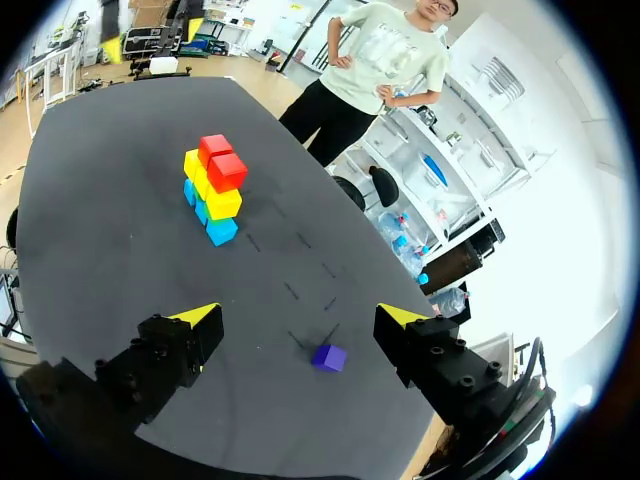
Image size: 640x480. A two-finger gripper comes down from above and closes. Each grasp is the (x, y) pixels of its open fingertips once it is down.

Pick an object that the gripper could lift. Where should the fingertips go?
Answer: [[196, 194], [249, 178]]

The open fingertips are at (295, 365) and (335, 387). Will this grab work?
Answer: No

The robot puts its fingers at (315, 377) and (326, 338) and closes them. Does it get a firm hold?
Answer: Yes

